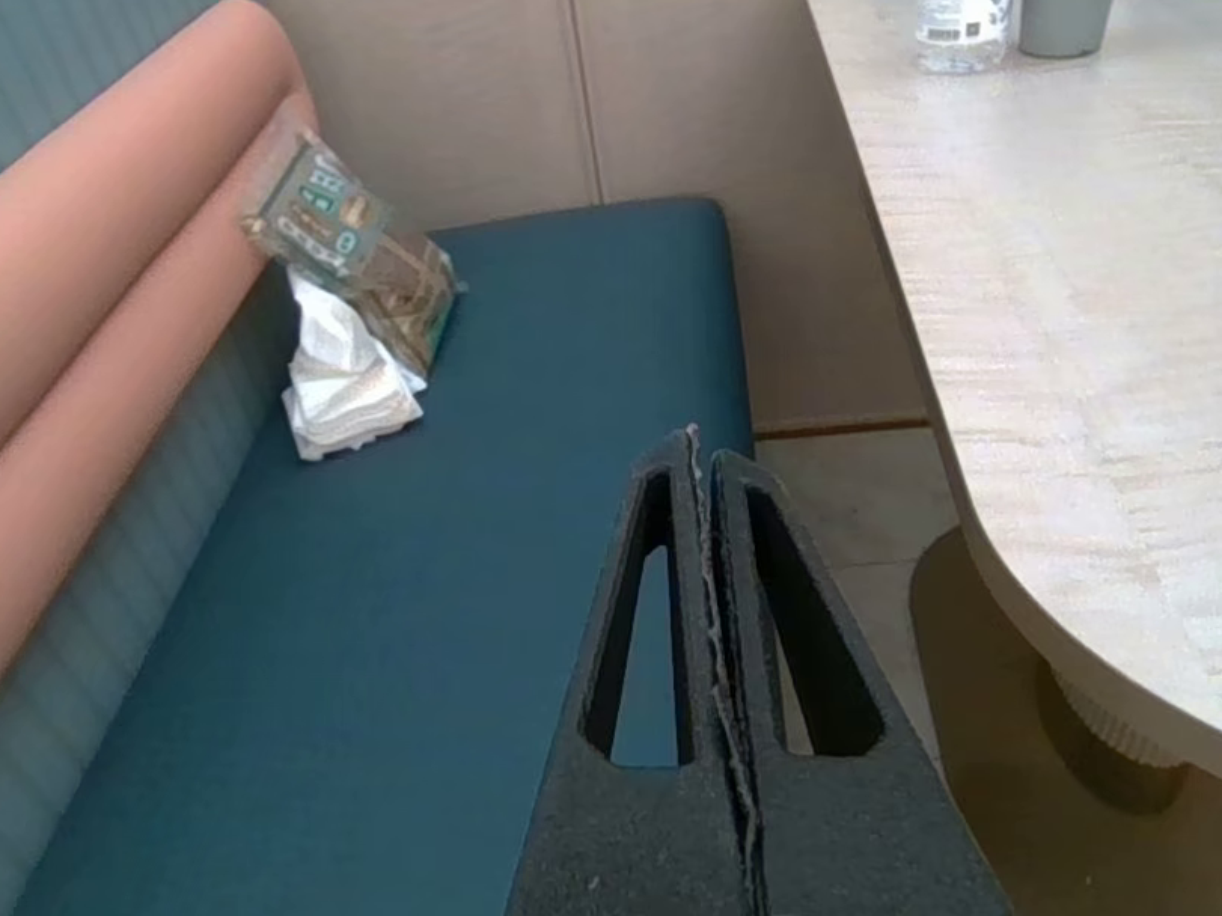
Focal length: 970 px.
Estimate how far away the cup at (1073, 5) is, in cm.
70.2
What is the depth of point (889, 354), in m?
1.628
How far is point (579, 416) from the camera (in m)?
1.016
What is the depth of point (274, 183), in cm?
103.9
